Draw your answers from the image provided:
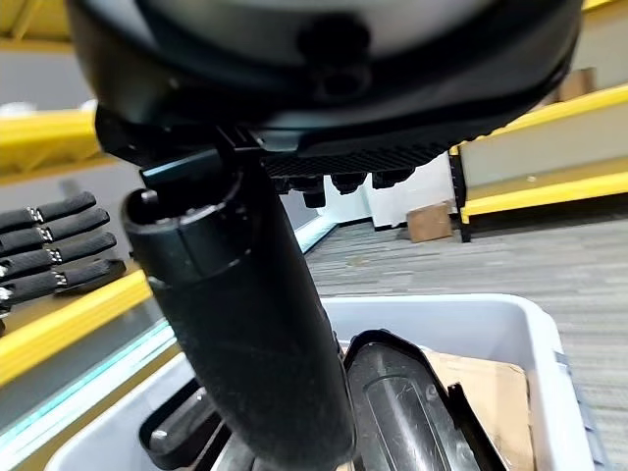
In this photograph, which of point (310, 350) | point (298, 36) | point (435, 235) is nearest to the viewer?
point (298, 36)

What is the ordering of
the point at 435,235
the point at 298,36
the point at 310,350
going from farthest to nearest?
the point at 435,235
the point at 310,350
the point at 298,36

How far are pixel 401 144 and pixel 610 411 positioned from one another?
886 mm

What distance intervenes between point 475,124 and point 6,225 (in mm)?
307

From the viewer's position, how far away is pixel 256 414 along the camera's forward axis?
0.235ft

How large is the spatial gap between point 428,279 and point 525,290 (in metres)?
0.37

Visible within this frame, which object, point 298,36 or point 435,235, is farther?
point 435,235

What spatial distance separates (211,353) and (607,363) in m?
1.01

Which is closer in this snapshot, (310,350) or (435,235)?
(310,350)

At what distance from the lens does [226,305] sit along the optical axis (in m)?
0.06

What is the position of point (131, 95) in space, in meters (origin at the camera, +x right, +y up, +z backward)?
(-0.032, 0.027, -0.052)

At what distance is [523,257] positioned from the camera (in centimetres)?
121.3

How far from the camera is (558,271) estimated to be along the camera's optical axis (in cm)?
106.4

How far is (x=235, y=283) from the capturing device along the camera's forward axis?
2.40 inches

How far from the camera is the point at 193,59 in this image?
46 mm

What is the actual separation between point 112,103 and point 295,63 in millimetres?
35

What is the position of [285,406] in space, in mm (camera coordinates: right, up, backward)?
(-7, -40, -73)

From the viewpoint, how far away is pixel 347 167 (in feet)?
0.28

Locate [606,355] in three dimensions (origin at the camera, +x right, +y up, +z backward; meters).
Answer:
(0.728, -0.270, -0.722)

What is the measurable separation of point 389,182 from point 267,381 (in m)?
0.09

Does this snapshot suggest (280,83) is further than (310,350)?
No

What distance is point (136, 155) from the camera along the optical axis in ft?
0.20

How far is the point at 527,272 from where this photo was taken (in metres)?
1.12
